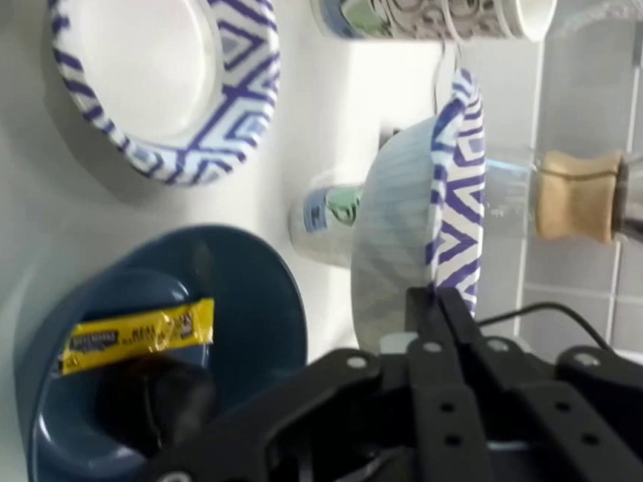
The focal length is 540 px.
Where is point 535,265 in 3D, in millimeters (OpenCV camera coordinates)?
(260, 30, 653)

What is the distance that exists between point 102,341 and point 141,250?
64 mm

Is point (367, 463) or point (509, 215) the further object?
point (509, 215)

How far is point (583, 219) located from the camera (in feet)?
1.70

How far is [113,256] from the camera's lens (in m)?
0.29

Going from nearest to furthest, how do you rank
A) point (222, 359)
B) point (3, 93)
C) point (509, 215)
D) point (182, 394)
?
1. point (3, 93)
2. point (182, 394)
3. point (222, 359)
4. point (509, 215)

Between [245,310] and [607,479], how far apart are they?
276 millimetres

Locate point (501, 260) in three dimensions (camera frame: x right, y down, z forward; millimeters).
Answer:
(224, 25, 669)

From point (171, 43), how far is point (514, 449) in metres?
0.28

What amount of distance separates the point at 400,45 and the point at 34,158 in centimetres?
37.9

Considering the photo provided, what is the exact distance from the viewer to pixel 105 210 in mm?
287

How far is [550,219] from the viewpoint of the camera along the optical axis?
53.3cm

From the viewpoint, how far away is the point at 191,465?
0.09 meters

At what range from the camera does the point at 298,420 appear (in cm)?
9.9

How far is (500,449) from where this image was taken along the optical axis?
0.311ft

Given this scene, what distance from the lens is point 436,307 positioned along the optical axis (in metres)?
0.15

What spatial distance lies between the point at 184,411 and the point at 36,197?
0.409 feet

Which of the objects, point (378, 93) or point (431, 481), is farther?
point (378, 93)

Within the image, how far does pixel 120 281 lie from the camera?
0.970 feet

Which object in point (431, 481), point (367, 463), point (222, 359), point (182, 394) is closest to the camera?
point (431, 481)

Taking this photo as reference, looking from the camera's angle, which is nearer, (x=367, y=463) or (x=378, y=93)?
(x=367, y=463)

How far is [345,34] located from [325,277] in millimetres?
198

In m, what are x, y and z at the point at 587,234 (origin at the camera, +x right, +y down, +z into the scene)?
(0.264, -0.006, 0.532)
